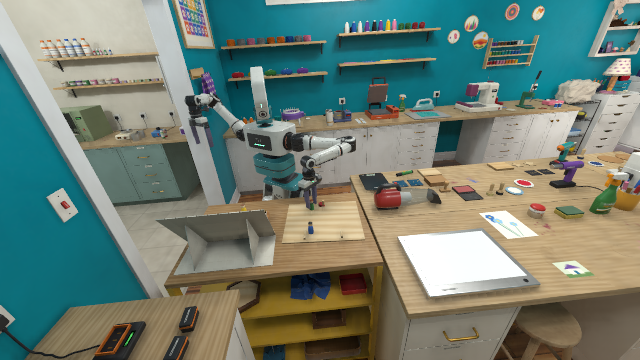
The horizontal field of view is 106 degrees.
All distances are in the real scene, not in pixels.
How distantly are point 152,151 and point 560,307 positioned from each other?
3694mm

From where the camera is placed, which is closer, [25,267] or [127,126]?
[25,267]

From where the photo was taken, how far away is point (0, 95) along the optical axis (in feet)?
2.53

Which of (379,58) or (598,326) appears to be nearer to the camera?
(598,326)

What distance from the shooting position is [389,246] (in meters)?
1.11

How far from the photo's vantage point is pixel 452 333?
957mm

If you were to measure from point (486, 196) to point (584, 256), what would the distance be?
1.604 feet

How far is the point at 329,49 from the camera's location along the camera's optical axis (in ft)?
9.97

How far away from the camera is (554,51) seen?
10.751 ft

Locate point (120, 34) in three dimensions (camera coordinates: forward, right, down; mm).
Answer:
(2787, -2293, -1672)

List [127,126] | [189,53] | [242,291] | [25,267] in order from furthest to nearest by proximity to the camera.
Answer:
[127,126], [189,53], [242,291], [25,267]

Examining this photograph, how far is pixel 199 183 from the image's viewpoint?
3648 millimetres

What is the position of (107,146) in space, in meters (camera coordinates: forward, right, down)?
(2.738, -2.399, -0.378)

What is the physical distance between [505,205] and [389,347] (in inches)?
38.20

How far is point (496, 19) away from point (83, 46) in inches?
190.93

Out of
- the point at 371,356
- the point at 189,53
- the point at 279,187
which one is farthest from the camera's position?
the point at 189,53

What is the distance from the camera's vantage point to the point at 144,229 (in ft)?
8.95

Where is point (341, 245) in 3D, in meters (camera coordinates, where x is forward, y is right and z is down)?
(1.136, 0.101, 0.307)

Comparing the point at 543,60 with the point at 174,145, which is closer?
the point at 174,145

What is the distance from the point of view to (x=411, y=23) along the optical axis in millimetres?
2981

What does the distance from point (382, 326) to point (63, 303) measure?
1.35 m

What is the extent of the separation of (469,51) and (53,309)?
430.5 cm

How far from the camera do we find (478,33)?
308.5 centimetres
